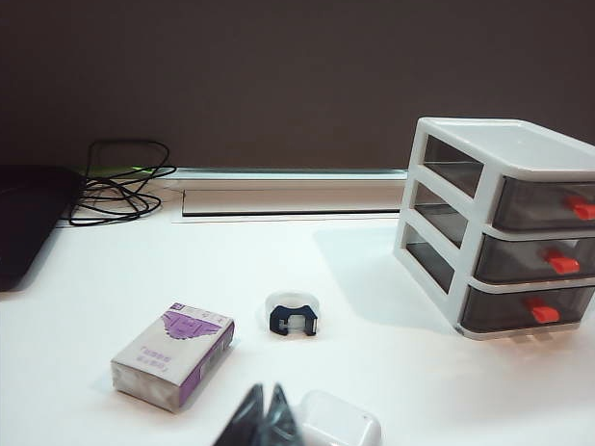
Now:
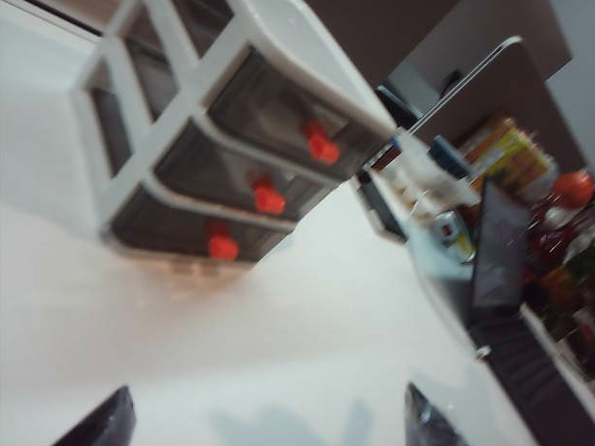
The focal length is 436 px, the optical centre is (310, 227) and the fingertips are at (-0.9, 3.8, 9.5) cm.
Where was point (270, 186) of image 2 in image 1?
[560, 254]
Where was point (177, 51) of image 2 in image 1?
[455, 200]
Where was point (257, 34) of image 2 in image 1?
[504, 167]
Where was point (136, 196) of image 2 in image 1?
[469, 294]
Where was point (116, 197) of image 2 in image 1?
[457, 301]
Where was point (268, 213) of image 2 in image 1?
[568, 275]
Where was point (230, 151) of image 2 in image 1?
[519, 243]
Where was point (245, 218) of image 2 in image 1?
[552, 285]
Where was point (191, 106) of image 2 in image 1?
[481, 226]
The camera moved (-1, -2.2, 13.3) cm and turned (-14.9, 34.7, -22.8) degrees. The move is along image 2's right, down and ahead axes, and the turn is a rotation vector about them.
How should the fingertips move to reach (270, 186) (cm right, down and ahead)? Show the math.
Match in image 1: (560, 254)
Lens distortion: small
With the camera's turn undone = (560, 254) rotated by (14.9, -34.7, 22.8) degrees = (274, 177)
Disparity in y = 177 − 186 = -9 px, too small to triangulate
Depth by eye ≈ 28.4 cm
Right of the camera = (x − centre x) × depth / focal length = (270 − 310) × 28.4 / 436 = -2.6 cm
Down from the camera = (y − centre y) × depth / focal length = (186 − 227) × 28.4 / 436 = -2.7 cm
Offset = (right, down, depth) − fingertips = (-2.6, -2.7, 28.4) − (-0.9, 3.8, 9.5) = (-1.7, -6.5, 18.9) cm
Between the fingers? no
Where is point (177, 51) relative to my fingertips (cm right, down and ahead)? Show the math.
Match in image 1: (455, 200)
Lens distortion: small, but the parallax is too slight for a reliable depth
Depth by eye ≈ 24.1 cm
Right of the camera = (x − centre x) × depth / focal length = (177 − 310) × 24.1 / 436 = -7.4 cm
Down from the camera = (y − centre y) × depth / focal length = (51 − 227) × 24.1 / 436 = -9.7 cm
Offset = (right, down, depth) − fingertips = (-7.4, -9.7, 24.1) − (-0.9, 3.8, 9.5) = (-6.5, -13.5, 14.6) cm
Between the fingers? no
